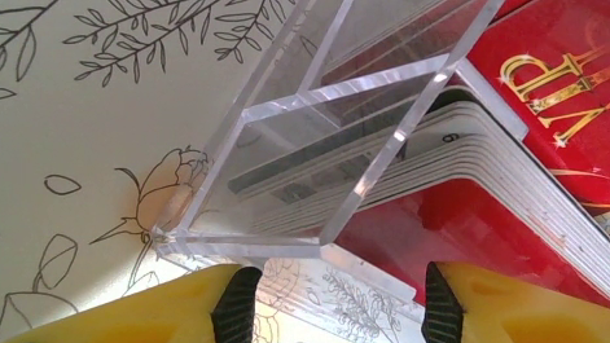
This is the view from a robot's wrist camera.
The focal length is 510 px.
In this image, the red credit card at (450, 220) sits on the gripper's right.
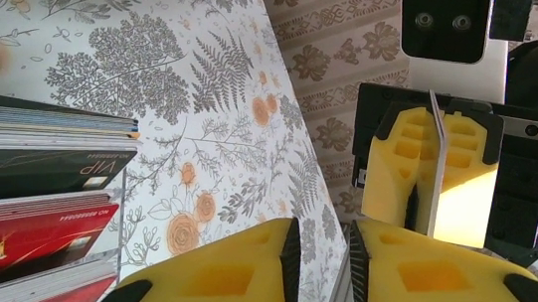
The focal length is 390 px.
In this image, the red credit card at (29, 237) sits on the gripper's left.
